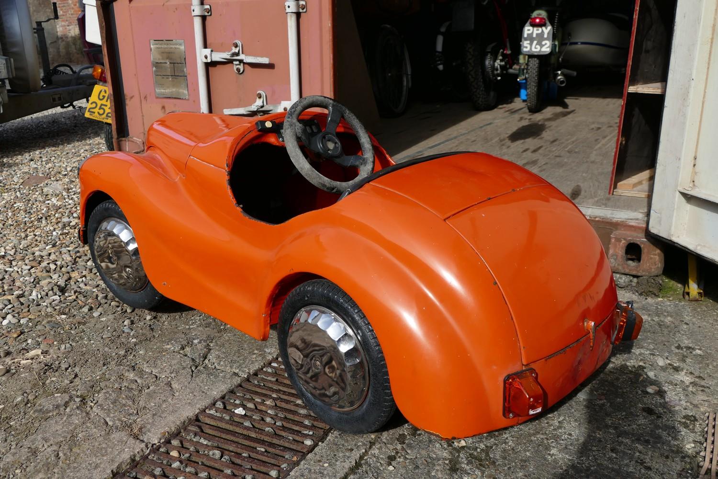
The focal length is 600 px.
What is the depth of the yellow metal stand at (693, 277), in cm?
354.1
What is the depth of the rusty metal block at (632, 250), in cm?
372.7
